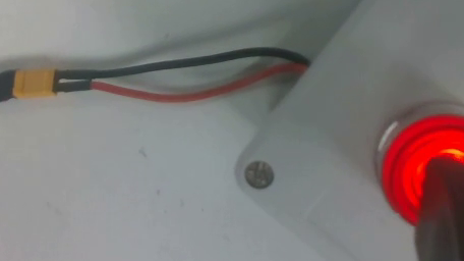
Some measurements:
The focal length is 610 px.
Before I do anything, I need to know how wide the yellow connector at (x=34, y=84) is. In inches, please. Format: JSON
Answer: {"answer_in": 0.4}
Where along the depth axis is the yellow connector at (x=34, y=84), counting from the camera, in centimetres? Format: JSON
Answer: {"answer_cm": 23.4}
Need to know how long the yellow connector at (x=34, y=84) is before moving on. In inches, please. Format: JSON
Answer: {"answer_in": 0.6}
